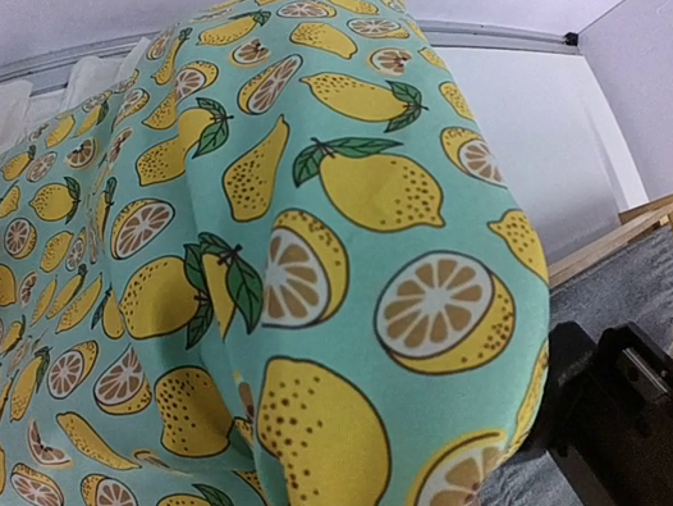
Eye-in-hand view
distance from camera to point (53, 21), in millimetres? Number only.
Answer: 290
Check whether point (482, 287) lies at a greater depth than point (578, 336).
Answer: No.
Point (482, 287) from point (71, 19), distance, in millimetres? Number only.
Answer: 403
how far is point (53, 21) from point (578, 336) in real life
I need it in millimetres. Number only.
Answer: 436
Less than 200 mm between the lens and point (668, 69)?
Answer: No.
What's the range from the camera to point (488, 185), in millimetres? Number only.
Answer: 96
